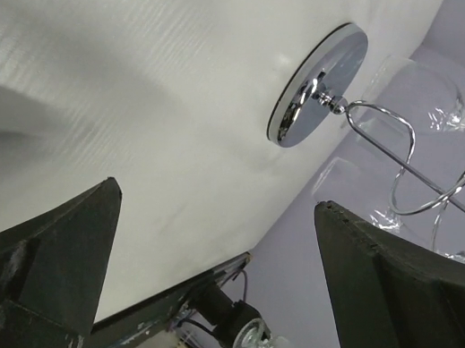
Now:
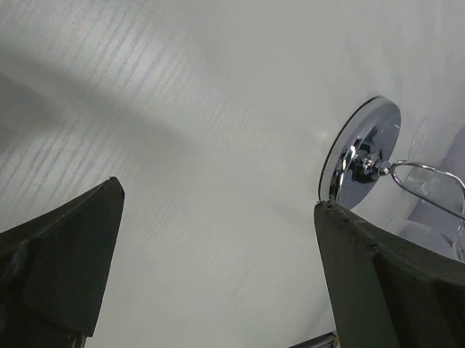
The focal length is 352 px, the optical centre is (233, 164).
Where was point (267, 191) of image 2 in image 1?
[216, 122]
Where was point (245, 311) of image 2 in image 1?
[172, 245]
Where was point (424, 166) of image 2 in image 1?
[382, 110]
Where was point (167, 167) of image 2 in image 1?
[91, 85]
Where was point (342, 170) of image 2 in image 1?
[299, 104]
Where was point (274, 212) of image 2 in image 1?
[219, 145]
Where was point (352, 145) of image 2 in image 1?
[315, 78]
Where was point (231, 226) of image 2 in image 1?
[169, 161]
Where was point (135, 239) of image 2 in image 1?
[39, 181]
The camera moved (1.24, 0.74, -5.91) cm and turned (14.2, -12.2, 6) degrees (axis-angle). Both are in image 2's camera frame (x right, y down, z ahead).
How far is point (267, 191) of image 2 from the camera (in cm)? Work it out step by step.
Match in image 1: (216, 122)
Lens distortion: small
With the camera's turn undone = (216, 122) rotated by (-14.2, 12.2, -6) degrees = (292, 208)
Disparity in x = 292 - 267 = 25 px
Pixels from centre = 292 - 233 = 59 px
Depth = (focal length × move right - pixels from centre × move ahead) / disparity = (352 × 1.24 - 59 × (-5.91)) / 25 = (436.48 - (-348.69)) / 25 = 785.17 / 25 = 31.4 cm
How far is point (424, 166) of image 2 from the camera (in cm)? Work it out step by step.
Match in image 1: (382, 110)
Lens distortion: small
With the camera's turn undone = (382, 110) rotated by (-14.2, 12.2, -6) degrees = (475, 176)
Disparity in x = 475 - 424 = 51 px
Pixels from centre = 475 - 233 = 242 px
Depth = (focal length × move right - pixels from centre × move ahead) / disparity = (352 × 1.24 - 242 × (-5.91)) / 51 = (436.48 - (-1430.22)) / 51 = 1866.7 / 51 = 36.6 cm
